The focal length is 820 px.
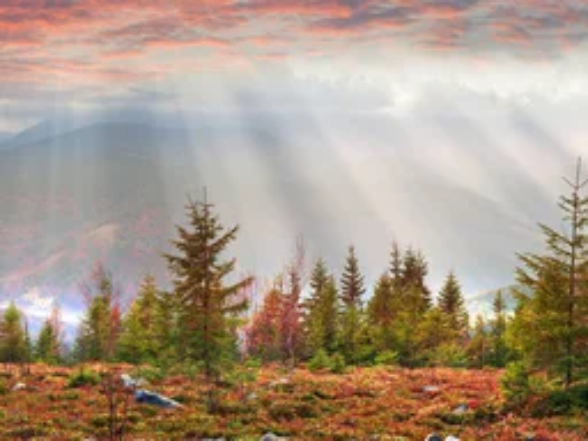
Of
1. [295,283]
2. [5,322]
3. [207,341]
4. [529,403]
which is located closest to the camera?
[529,403]

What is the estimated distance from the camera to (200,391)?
32242mm

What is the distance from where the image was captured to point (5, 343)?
197 ft

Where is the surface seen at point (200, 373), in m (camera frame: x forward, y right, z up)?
(34.24, -3.87, -6.35)

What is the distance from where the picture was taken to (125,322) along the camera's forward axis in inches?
2696

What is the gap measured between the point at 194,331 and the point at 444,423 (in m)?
11.7

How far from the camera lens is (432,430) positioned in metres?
23.6

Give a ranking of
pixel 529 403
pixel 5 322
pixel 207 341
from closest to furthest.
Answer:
pixel 529 403
pixel 207 341
pixel 5 322

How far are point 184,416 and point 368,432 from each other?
5959 mm

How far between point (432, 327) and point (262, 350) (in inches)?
530

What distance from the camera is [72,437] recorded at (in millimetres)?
22027

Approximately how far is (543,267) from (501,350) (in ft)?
102

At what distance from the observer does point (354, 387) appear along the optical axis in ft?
112

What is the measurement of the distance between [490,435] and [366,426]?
396 cm

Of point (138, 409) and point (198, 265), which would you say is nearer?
point (138, 409)

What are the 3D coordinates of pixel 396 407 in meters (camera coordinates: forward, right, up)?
(28.29, 3.50, -6.42)

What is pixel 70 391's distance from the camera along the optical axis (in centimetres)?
3256

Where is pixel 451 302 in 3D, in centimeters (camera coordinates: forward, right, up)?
(7535, 1433, -744)

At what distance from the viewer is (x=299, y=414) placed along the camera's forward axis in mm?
27191

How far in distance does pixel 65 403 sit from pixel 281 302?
2420cm

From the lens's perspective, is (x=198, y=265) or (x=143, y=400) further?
(x=198, y=265)

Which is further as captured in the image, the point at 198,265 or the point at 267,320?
the point at 267,320

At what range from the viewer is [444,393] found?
31567 mm
